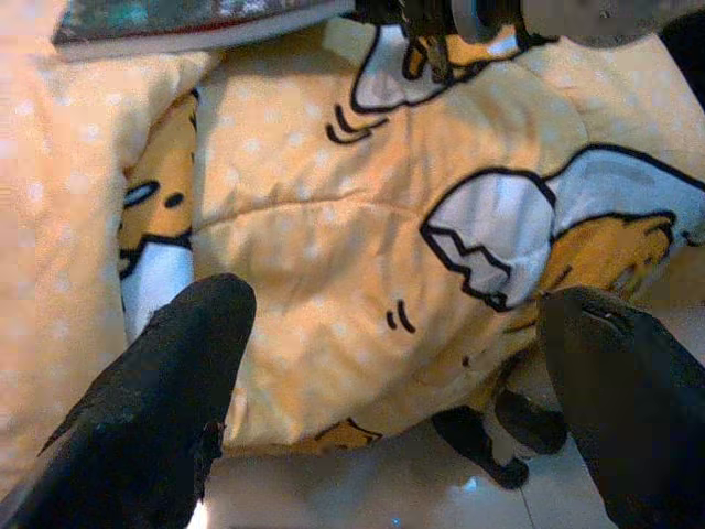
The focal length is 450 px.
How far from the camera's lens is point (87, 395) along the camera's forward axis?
2.42 inches

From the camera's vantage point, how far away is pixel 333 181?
304 millimetres

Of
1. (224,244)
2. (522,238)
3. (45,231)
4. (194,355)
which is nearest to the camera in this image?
(194,355)

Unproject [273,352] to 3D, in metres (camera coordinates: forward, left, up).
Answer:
(0.328, 0.060, -0.063)

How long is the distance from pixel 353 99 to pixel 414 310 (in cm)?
15.7

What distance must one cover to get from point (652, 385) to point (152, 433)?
73mm

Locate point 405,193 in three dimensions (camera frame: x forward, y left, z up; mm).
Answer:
(313, -35, 51)

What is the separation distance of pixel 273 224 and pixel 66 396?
0.515 ft

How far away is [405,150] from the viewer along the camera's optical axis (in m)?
0.311

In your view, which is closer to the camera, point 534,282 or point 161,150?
point 161,150

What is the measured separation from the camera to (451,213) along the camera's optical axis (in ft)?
1.049

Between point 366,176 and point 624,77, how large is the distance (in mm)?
226

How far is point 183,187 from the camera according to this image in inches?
10.74

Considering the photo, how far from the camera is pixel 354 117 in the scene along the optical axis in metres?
0.316

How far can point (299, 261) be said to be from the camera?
0.311 metres

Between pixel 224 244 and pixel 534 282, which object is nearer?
pixel 224 244

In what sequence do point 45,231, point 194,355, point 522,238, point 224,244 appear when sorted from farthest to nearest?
point 522,238 → point 224,244 → point 45,231 → point 194,355

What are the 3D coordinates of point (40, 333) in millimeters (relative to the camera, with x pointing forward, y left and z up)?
(246, 174, -37)

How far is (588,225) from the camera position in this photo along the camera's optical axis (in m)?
0.353

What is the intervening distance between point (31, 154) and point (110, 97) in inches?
2.06

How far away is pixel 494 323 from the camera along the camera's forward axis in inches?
14.76

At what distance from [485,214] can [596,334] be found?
0.250 meters
